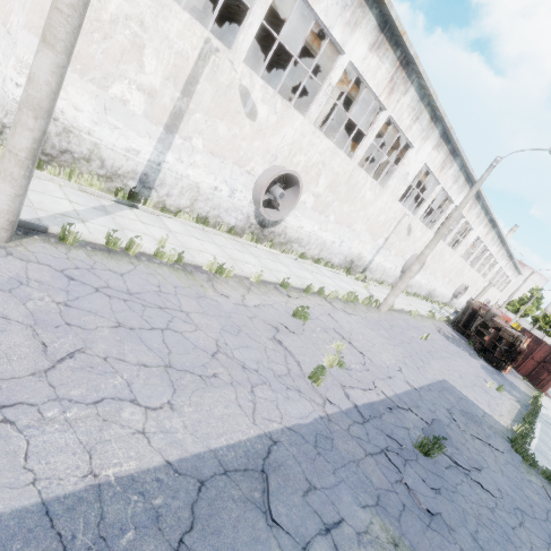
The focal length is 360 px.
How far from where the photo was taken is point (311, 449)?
19.0ft

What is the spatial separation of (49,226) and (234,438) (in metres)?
5.56

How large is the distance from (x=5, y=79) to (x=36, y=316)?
7.58 meters

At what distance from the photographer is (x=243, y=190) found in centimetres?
1477

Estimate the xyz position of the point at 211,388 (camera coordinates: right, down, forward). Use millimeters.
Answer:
(-1049, 1864, 5791)

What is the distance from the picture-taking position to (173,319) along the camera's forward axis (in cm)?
704

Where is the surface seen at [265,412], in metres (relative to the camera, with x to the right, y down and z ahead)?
(-0.17, 2.35, 6.01)

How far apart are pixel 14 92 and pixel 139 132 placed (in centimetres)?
306

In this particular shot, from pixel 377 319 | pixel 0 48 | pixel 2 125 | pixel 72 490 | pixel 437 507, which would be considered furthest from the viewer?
pixel 377 319

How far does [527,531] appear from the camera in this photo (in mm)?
7280

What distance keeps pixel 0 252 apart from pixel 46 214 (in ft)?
7.59

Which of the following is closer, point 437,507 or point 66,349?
point 66,349

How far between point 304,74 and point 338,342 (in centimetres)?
2607

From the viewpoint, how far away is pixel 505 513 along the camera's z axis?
24.4ft

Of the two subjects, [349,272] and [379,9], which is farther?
[349,272]

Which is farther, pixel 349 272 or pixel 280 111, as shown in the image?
pixel 349 272

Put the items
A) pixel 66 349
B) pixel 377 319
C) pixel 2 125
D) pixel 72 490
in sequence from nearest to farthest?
pixel 72 490
pixel 66 349
pixel 2 125
pixel 377 319

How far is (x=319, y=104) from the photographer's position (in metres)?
14.7

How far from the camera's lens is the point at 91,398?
4.38 meters

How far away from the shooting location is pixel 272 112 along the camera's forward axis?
44.5ft

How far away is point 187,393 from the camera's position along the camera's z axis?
17.7 ft

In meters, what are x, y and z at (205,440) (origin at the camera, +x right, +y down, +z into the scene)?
(-0.95, 2.25, 4.75)

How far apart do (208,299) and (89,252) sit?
271 cm
